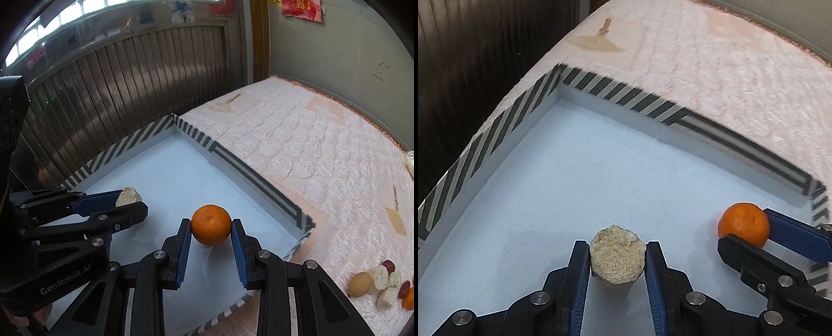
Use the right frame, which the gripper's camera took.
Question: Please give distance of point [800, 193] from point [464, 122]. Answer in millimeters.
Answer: Somewhere around 426 mm.

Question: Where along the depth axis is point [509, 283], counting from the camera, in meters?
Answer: Estimated at 0.121 m.

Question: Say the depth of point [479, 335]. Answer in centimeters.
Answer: The camera is 5.8 cm from point [479, 335].

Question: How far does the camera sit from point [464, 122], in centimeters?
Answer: 33.9 cm or so.

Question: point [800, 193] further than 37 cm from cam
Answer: No.

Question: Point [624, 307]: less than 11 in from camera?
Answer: Yes.

